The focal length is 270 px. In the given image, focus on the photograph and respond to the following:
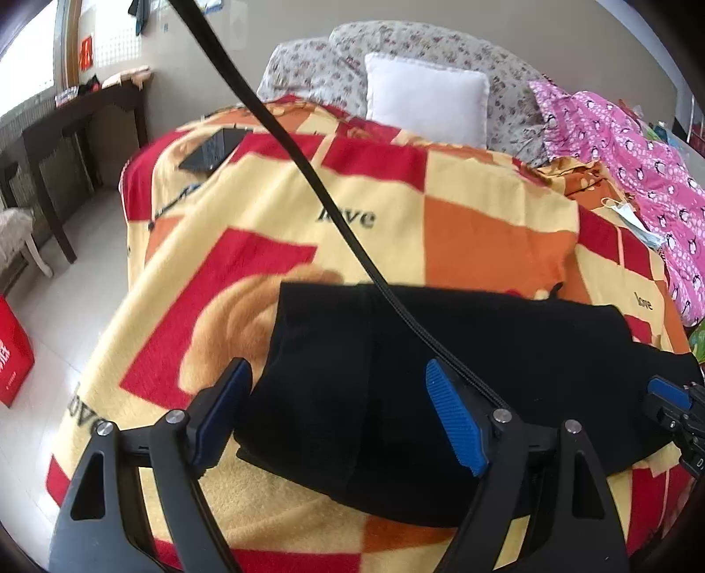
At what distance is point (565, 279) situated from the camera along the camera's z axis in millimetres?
194

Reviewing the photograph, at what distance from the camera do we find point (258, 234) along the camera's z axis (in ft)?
0.73

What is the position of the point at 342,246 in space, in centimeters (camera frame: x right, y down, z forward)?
(0.3, -3.4, 22.2)

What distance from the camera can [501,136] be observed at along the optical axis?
0.70 meters

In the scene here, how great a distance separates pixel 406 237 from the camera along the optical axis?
0.23 metres

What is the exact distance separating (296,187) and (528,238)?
10.27 inches

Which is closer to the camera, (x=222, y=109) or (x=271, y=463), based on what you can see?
(x=271, y=463)

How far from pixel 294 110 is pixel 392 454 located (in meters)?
0.79

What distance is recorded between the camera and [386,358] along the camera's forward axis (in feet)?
0.43

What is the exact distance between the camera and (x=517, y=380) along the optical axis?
121mm

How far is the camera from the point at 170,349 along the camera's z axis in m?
0.15

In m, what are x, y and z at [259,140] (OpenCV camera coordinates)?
(-0.096, -0.179, 0.284)

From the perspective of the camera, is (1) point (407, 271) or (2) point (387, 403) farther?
(1) point (407, 271)

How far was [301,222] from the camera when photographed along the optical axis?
237 mm

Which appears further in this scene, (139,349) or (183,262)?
(183,262)

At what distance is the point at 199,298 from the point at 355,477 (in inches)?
6.07

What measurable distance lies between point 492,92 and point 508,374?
0.99 metres

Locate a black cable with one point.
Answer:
(273, 128)
